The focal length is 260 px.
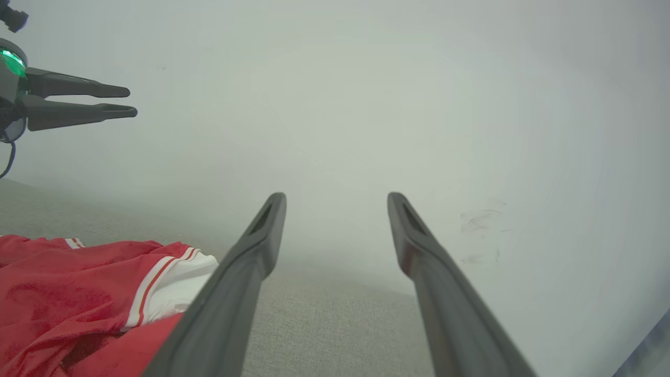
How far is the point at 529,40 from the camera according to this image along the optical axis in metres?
0.44

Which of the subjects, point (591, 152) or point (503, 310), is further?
point (503, 310)

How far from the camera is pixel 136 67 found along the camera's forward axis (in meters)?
0.53

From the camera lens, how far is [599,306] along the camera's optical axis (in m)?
0.57

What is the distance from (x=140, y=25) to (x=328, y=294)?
0.64 meters

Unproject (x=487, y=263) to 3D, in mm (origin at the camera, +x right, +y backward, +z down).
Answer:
(349, -569, 176)

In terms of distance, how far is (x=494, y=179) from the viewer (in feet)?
1.70

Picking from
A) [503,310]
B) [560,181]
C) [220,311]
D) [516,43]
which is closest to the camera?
[220,311]

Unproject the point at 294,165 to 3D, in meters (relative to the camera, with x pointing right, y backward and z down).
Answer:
(-0.084, -0.551, -0.044)

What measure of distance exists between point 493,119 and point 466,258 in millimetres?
305

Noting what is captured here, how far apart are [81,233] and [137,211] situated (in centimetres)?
29.5

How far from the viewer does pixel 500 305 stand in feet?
1.96

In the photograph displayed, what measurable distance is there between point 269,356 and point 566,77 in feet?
2.15

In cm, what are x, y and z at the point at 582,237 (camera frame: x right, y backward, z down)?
(54.3, -53.1, 11.2)

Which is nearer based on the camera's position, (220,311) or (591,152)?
(220,311)

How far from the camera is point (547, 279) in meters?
0.57

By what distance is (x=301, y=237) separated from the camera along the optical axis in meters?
0.60

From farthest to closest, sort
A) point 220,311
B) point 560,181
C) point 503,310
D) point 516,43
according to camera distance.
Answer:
point 503,310 > point 560,181 > point 516,43 > point 220,311

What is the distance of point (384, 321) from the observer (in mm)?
356

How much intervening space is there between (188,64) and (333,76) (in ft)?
0.99

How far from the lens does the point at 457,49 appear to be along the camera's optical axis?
46.0 centimetres

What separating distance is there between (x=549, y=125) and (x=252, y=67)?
23.34 inches

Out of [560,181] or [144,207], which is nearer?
[560,181]
